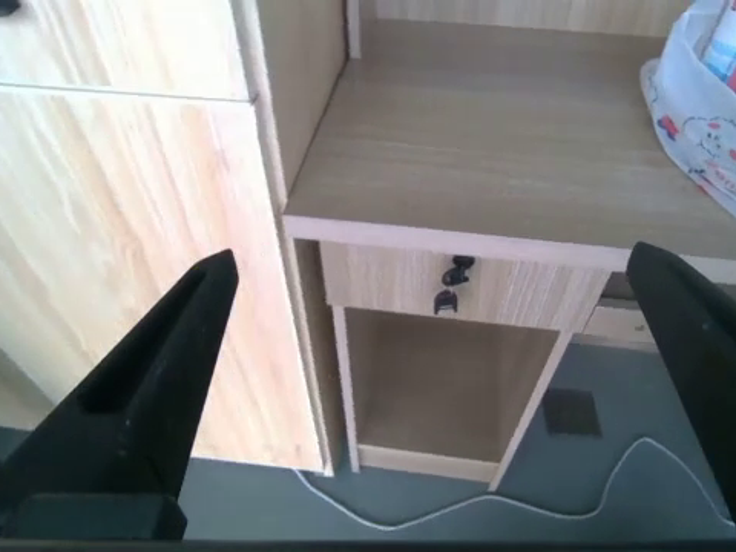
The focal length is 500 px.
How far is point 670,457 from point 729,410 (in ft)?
3.763

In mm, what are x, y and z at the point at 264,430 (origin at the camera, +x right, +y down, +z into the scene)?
(-170, 255, 827)

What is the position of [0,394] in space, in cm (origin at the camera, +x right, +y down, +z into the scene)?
(-62.9, 20.4, 87.4)

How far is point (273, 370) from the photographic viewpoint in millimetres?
687

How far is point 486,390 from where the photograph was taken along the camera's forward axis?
988 millimetres

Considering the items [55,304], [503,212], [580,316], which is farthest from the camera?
[55,304]

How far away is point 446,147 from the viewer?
551 mm

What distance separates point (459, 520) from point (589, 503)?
0.263 meters

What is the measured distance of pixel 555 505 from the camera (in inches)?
38.16

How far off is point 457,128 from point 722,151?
26.1 centimetres

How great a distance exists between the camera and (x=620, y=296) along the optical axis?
0.531 meters

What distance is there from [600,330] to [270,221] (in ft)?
1.234

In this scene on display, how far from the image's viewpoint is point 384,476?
1005 millimetres

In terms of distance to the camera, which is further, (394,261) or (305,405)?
(305,405)

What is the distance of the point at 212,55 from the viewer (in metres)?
0.377

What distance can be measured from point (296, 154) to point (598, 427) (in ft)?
2.982

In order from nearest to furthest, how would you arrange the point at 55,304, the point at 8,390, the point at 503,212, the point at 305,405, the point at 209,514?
the point at 503,212 → the point at 55,304 → the point at 305,405 → the point at 8,390 → the point at 209,514

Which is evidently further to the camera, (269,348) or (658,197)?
(269,348)

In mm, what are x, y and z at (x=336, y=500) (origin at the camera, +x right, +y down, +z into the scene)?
(-61, 440, 975)

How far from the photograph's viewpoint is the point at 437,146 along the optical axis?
553 millimetres

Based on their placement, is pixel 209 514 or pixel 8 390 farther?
pixel 209 514

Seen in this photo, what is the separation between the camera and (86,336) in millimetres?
690

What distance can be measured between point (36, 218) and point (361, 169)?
34.0 cm
